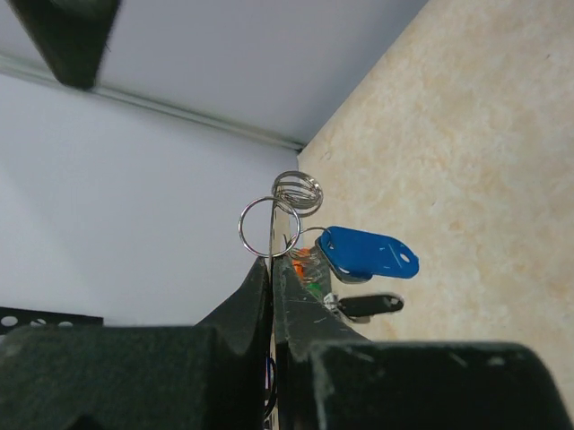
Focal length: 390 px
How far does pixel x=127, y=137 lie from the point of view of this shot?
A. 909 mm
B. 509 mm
A. 909 mm

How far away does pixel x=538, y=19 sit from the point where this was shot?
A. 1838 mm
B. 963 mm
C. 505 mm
C. 505 mm

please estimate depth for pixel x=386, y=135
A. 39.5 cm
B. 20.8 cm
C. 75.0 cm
C. 75.0 cm

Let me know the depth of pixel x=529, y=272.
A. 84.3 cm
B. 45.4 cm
B. 45.4 cm

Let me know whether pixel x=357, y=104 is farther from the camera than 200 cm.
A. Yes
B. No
B. No

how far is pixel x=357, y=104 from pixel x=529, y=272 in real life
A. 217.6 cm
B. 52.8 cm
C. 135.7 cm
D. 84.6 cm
B. 52.8 cm

